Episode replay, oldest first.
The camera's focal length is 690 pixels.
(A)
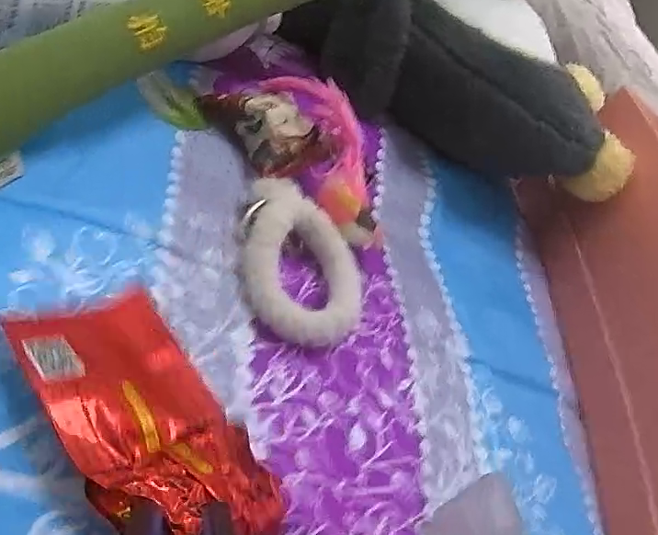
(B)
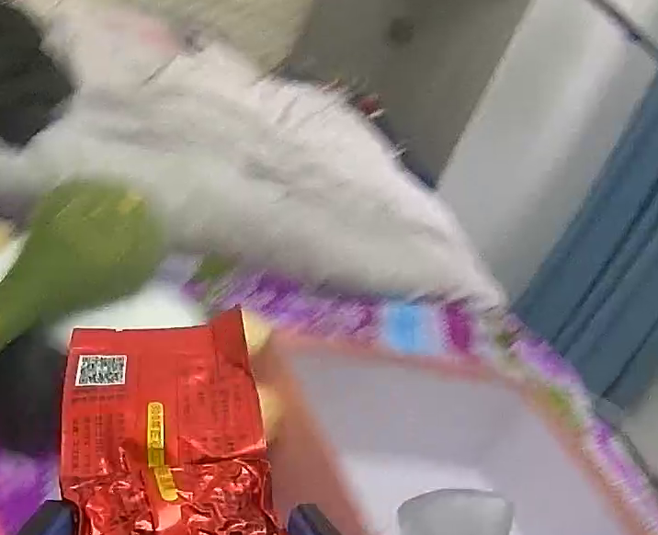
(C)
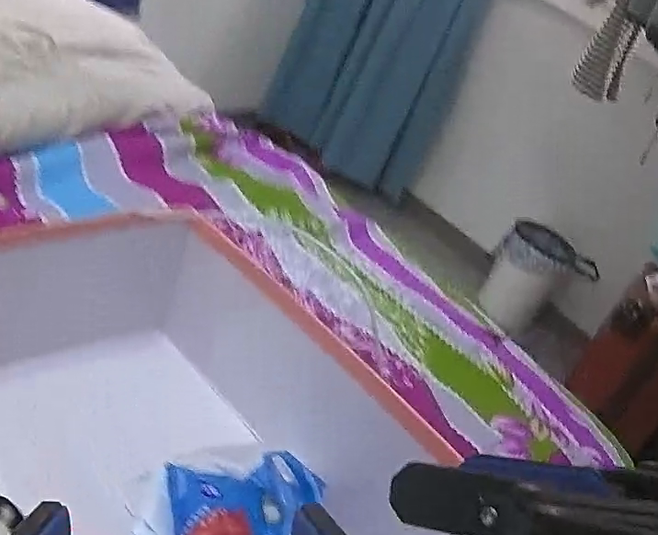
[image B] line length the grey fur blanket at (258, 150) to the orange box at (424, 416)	61 centimetres
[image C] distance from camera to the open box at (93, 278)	48 centimetres
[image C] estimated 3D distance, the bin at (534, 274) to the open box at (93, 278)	181 centimetres
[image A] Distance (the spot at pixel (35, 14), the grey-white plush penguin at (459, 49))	23 centimetres
